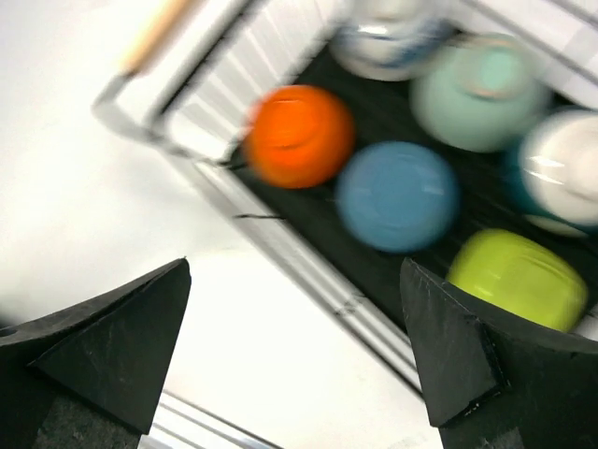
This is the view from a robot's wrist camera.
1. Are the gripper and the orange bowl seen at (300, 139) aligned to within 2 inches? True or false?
false
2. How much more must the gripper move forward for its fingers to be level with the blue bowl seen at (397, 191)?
It's 6.5 inches.
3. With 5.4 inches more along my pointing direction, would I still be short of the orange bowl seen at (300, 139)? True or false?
true
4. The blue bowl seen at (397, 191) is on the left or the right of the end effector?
Right, as far as I can tell.
